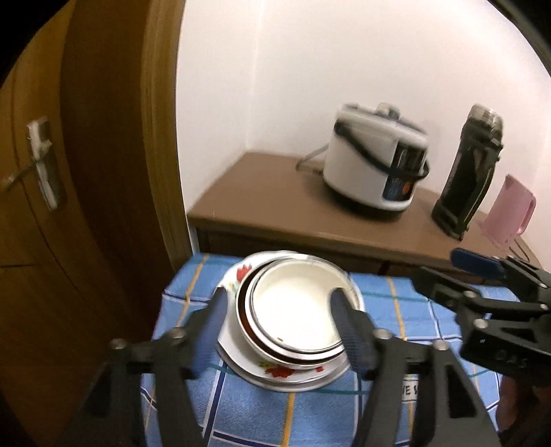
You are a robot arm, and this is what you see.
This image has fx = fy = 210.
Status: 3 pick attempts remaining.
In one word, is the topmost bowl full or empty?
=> Empty
Which of the brown-rimmed bowl at 243,309 and the blue checked cloth at 193,285 is the camera farther from?
=> blue checked cloth
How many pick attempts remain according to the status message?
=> 3 pick attempts
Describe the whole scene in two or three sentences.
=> Nested white bowls sit on a floral plate, on a blue checked cloth. Behind them, a brown wooden surface holds a white rice cooker, a dark cylindrical container and a pink vessel. Brown wooden panelling with a metal handle is on the left, and dark gripper parts show in the foreground.
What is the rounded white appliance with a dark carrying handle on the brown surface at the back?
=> It is a rice cooker.
For the spot at pixel 229,254 and the white rice cooker at 375,165, which is farther from the camera?
=> spot at pixel 229,254
